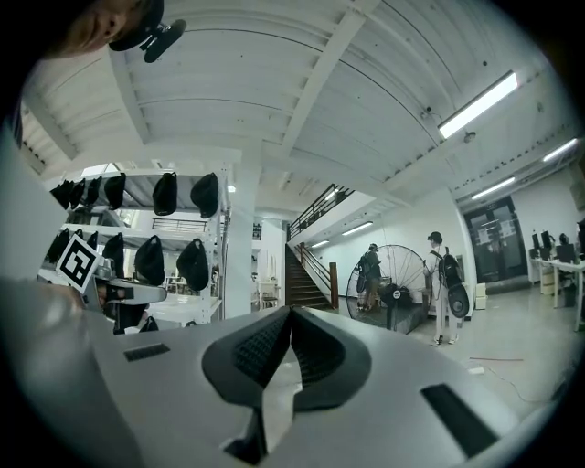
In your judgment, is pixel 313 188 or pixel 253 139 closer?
pixel 253 139

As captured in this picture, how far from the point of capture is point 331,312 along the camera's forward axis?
3.105 metres

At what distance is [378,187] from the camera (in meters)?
2.288

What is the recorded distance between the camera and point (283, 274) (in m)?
3.179

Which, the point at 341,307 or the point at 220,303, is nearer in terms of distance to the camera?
the point at 220,303

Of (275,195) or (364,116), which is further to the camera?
(275,195)

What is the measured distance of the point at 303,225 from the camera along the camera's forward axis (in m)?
6.303

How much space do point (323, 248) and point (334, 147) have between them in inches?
209.43

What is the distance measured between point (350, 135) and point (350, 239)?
3.983 metres

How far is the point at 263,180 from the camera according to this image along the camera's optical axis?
7364 millimetres

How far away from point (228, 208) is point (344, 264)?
192.72 inches

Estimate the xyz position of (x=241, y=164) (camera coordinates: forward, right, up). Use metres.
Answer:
(1.350, -0.560, 0.785)

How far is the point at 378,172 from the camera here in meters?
2.080

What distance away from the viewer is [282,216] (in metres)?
8.542

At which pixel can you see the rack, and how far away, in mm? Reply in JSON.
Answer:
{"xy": [212, 243], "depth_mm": 670}

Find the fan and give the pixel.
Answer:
[395,285]

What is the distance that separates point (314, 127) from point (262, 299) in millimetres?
3340

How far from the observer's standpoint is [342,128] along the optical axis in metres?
1.370

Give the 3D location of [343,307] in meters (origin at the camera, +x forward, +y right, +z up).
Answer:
(3.486, 1.447, -2.075)
